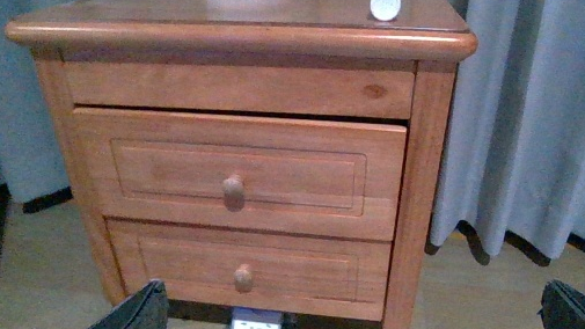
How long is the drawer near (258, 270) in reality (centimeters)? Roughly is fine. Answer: close to 37 cm
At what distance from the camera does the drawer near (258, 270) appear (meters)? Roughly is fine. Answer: Roughly 0.62 m.
